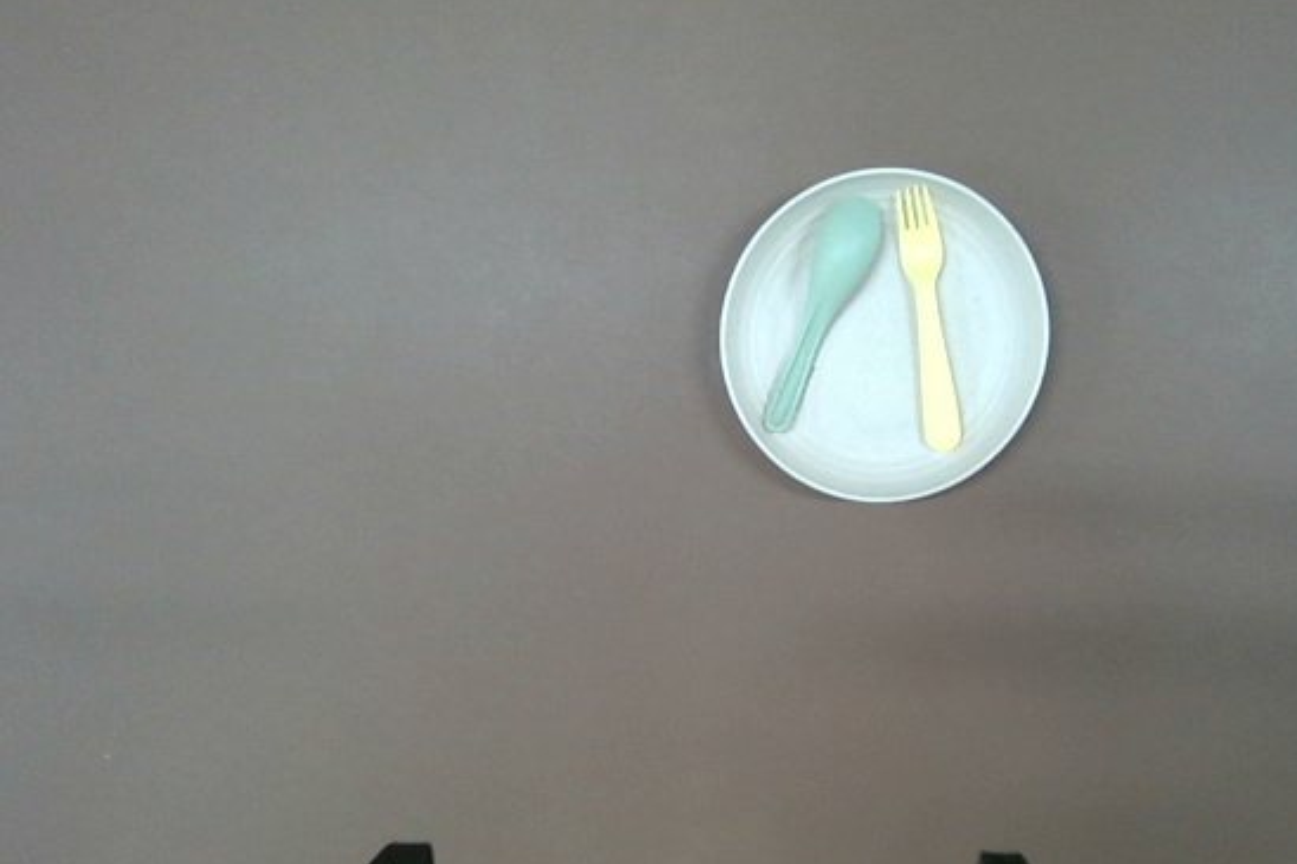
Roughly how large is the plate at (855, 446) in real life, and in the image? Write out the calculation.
True span ≈ 20.2 cm
Opposite edges: (885, 169), (885, 500)
Span in the image = 500 − 169 = 331 px
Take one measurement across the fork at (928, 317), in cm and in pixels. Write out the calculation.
True span ≈ 16.2 cm
Opposite edges: (914, 185), (943, 451)
Span in the image = √((943 − 914)² + (451 − 185)²) = 268 px
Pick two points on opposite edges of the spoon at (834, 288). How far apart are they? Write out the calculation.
True span ≈ 14.6 cm
Opposite edges: (792, 428), (862, 196)
Span in the image = √((862 − 792)² + (428 − 196)²) = 242 px
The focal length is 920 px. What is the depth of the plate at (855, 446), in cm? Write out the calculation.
Distance = focal length × true span ÷ span in the image = 920 × 20.2 ÷ 331 = 56.1 cm
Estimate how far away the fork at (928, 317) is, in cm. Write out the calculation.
Distance = focal length × true span ÷ span in the image = 920 × 16.2 ÷ 268 = 55.6 cm
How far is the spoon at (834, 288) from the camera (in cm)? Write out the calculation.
Distance = focal length × true span ÷ span in the image = 920 × 14.6 ÷ 242 = 55.5 cm
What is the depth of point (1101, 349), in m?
0.575
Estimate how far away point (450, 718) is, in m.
0.647
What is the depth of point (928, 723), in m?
0.630
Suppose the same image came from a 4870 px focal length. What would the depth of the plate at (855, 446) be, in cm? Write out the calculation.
Distance = focal length × true span ÷ span in the image = 4870 × 20.2 ÷ 331 = 297.2 cm
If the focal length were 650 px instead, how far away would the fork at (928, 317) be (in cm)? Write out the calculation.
Distance = focal length × true span ÷ span in the image = 650 × 16.2 ÷ 268 = 39.3 cm
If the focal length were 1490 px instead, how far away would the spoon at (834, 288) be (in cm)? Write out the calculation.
Distance = focal length × true span ÷ span in the image = 1490 × 14.6 ÷ 242 = 89.9 cm
